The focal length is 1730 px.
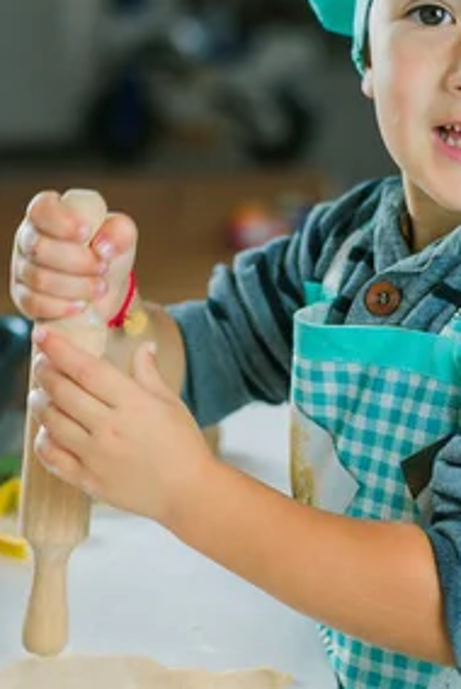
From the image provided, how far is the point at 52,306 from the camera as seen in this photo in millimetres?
728

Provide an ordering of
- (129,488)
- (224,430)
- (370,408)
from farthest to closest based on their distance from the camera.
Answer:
(224,430)
(370,408)
(129,488)

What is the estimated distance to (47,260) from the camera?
73 cm

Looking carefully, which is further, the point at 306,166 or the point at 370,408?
the point at 306,166

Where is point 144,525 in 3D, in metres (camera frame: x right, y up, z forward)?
(-0.05, -0.10, 0.98)

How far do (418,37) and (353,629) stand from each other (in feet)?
0.89

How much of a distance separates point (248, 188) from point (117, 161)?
1373 mm

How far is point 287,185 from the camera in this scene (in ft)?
9.80

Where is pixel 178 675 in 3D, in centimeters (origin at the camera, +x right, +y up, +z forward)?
(-2, -15, 80)

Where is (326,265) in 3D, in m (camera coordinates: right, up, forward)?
(0.05, 0.04, 0.97)

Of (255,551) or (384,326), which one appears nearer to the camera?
(255,551)

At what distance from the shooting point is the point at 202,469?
703 mm

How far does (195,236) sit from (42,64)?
1.79 metres

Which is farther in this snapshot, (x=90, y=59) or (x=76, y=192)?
(x=90, y=59)

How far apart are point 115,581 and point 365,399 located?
0.57 ft

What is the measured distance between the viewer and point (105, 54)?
444cm

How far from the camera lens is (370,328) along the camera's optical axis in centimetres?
83

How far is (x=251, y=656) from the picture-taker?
0.82 m

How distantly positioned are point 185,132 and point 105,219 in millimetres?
3661

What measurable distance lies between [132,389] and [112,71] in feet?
12.4

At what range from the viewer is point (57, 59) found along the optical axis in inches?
173

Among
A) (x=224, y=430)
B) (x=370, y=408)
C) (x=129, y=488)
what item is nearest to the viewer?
(x=129, y=488)

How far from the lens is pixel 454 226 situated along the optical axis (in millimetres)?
877
